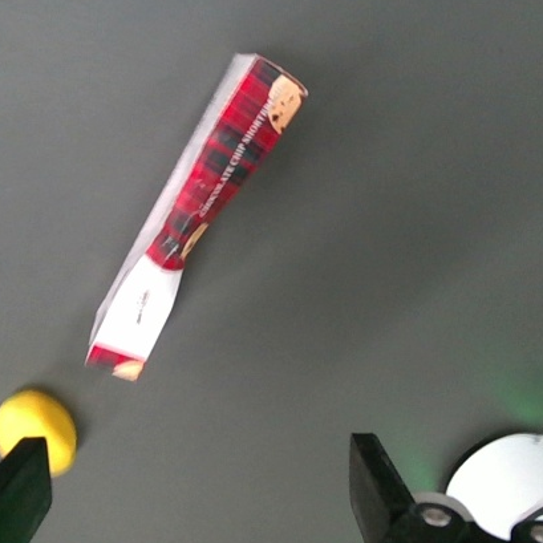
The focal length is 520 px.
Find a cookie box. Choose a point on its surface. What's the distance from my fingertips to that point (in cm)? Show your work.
Where the fingertips would meet: at (195, 436), depth ≈ 16.3 cm
Cookie box: at (205, 205), depth ≈ 37.2 cm
Forward = object depth - fingertip depth = 37.2 - 16.3 = 20.9 cm
Right of the fingertips ≈ -0.8 cm
Down from the fingertips ≈ -10.0 cm
Straight-line distance = √(forward² + right² + down²) = √(20.9² + (-0.8)² + (-10.0)²) = 23.2 cm
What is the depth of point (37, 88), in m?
0.390
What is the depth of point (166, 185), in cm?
42.6
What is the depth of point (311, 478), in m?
0.581
